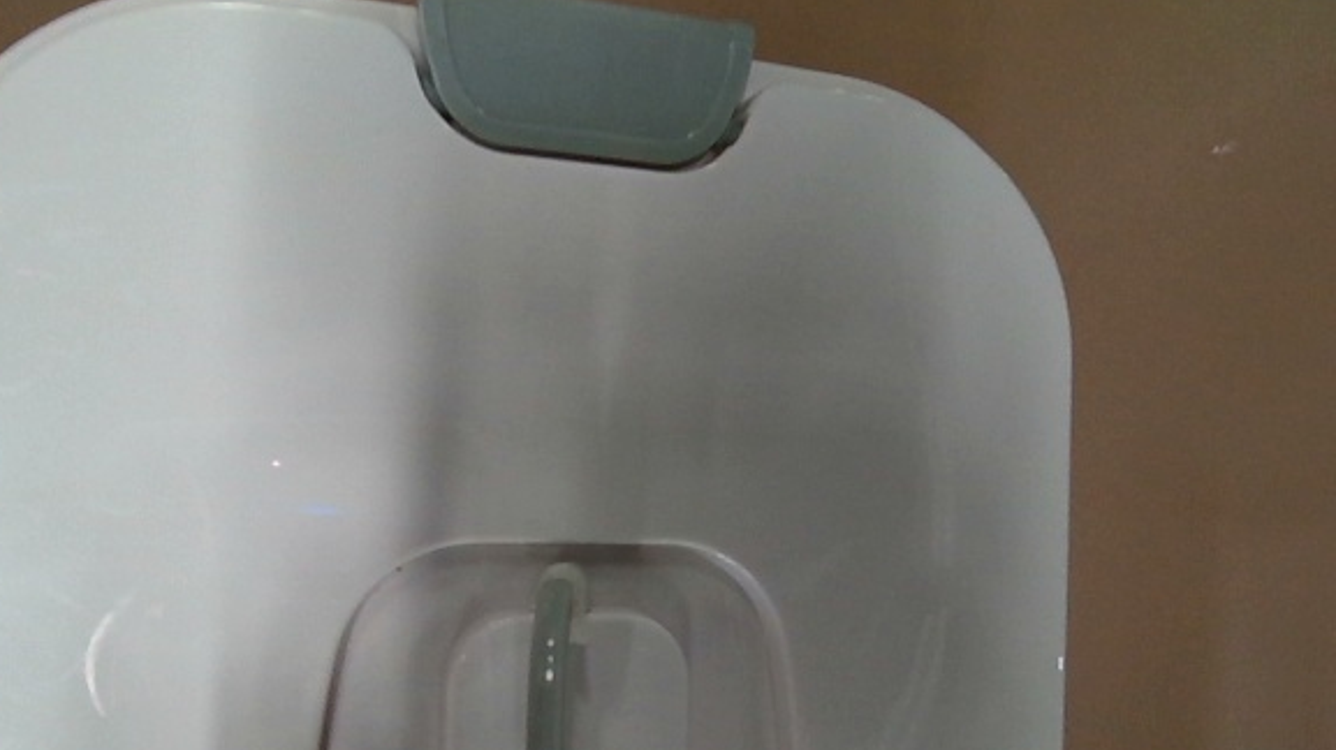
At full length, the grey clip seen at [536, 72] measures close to 6 centimetres.
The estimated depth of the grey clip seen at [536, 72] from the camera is 17 centimetres.
